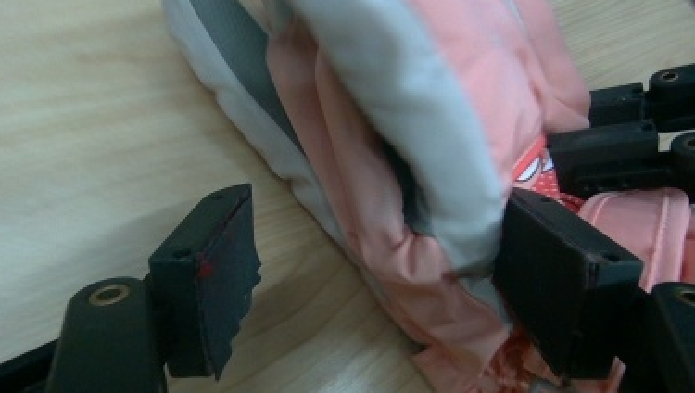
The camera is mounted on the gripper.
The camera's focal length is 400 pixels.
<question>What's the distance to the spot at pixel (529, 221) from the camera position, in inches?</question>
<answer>About 3.2 in</answer>
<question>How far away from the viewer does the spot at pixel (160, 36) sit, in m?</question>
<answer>About 0.146 m</answer>
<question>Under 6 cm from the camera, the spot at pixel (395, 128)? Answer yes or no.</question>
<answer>No</answer>
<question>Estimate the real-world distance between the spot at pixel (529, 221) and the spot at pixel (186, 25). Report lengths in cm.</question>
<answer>About 10.6 cm</answer>
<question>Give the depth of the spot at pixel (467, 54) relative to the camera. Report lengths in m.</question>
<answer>About 0.085 m</answer>
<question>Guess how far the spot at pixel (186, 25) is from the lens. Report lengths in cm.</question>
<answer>About 11.7 cm</answer>
